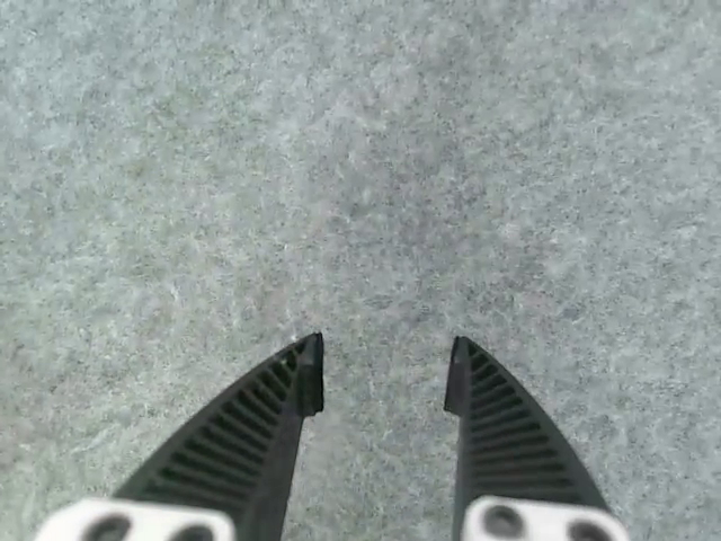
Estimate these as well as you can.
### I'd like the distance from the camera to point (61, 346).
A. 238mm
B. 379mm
A. 238mm

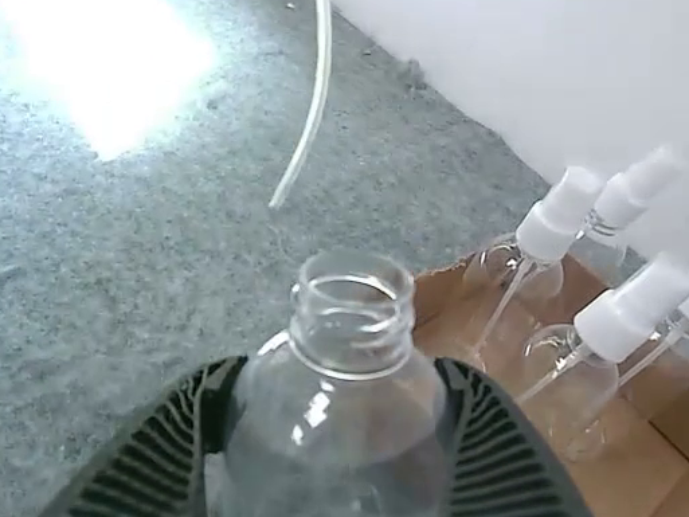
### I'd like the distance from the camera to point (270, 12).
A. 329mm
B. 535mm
B. 535mm

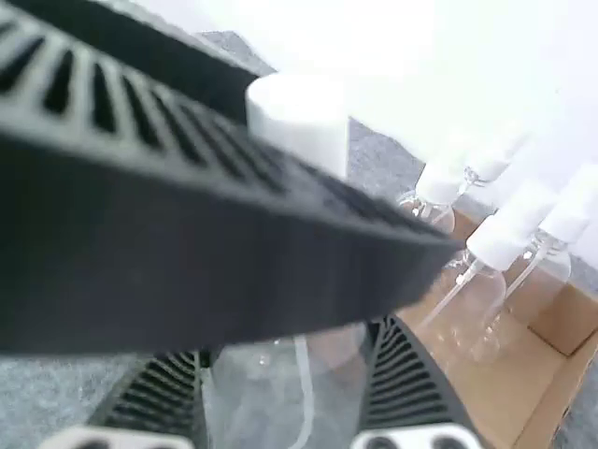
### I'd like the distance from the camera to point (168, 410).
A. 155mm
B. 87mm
B. 87mm

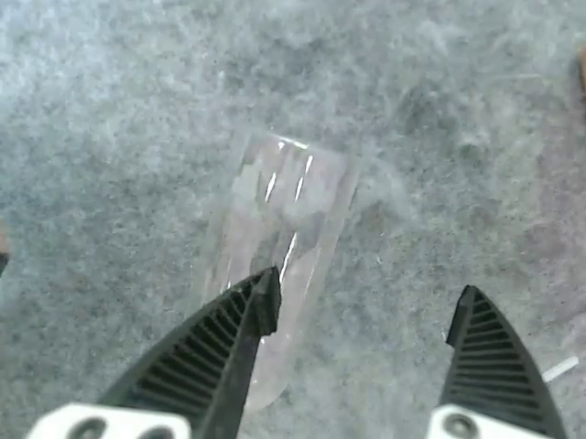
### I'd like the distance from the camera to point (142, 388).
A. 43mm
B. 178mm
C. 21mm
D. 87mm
D. 87mm

